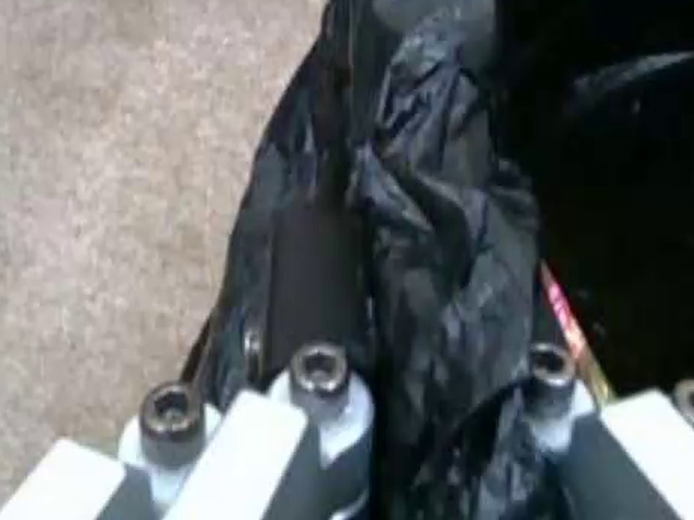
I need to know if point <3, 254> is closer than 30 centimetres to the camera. Nope.
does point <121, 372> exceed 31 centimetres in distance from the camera Yep.
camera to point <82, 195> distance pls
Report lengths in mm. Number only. 477
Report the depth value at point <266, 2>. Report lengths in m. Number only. 0.646
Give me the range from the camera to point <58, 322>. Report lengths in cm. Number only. 42.3
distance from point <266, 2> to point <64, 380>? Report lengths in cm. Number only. 33.6
